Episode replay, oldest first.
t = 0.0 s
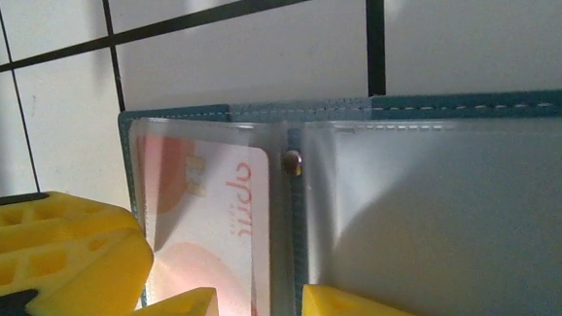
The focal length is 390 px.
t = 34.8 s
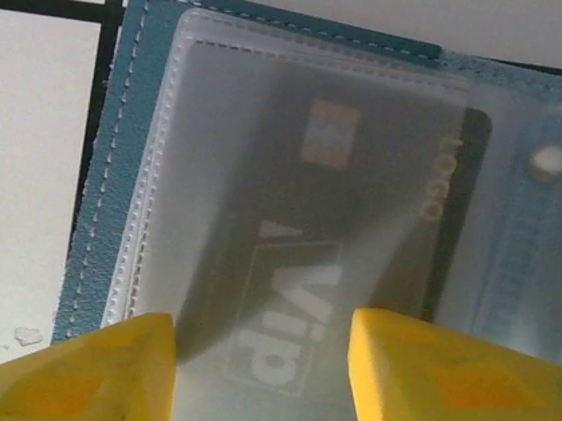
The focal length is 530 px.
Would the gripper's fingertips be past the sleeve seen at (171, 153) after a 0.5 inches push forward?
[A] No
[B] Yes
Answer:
A
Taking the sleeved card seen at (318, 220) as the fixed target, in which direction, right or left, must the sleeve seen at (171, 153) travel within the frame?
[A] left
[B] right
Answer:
B
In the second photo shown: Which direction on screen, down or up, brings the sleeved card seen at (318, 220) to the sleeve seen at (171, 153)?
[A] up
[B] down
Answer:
A
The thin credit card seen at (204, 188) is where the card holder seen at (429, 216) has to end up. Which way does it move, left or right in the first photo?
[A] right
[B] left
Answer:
B
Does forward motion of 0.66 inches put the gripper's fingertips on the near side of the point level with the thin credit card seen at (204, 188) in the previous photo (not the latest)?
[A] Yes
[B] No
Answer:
A
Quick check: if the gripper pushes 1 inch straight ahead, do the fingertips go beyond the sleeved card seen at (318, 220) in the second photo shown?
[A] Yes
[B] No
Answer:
A
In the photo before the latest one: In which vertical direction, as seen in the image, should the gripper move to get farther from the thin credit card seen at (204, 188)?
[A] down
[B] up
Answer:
A
